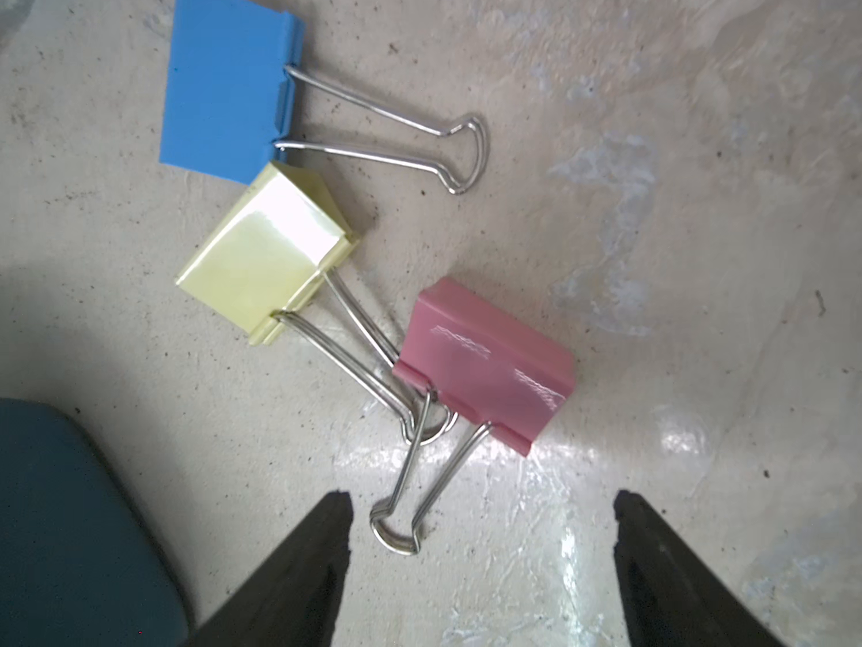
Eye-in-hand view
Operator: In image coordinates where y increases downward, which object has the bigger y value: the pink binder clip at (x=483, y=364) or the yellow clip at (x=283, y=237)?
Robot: The pink binder clip.
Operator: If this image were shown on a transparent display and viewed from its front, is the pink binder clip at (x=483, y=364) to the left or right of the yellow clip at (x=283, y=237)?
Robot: Right.
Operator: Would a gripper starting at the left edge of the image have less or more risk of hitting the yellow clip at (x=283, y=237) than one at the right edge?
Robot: More.
